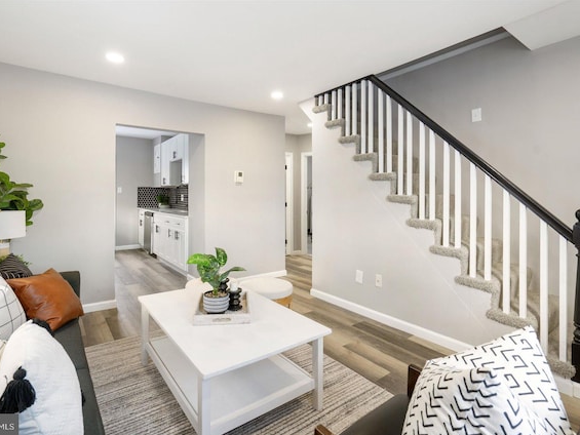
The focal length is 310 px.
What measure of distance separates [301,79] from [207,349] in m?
2.70

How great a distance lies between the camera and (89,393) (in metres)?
1.20

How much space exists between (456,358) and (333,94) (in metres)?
3.09

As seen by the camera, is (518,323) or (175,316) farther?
(518,323)

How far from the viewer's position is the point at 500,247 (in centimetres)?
278

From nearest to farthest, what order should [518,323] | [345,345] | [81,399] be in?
[81,399], [518,323], [345,345]

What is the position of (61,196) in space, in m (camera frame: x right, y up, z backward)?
(-2.25, 0.21, -2.91)

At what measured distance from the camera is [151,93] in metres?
3.41

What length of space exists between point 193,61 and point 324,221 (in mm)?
2123

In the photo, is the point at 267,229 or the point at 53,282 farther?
the point at 267,229

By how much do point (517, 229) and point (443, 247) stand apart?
85cm

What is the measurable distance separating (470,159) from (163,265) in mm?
4736

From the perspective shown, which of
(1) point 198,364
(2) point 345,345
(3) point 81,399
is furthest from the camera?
(2) point 345,345

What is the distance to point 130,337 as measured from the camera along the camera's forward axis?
100.0 inches

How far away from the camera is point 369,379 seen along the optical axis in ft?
6.67

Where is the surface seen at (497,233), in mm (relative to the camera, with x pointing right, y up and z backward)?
(1934, -149, -2964)

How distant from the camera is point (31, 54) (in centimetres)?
248

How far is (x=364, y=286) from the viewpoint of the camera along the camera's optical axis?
3.17 meters

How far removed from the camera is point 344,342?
256 cm

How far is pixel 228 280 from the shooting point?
1.96 m

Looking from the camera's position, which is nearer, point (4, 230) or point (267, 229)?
point (4, 230)

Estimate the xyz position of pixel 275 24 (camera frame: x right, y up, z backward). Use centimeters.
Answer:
(-10, 135, -214)

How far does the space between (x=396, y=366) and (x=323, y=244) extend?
1.65m
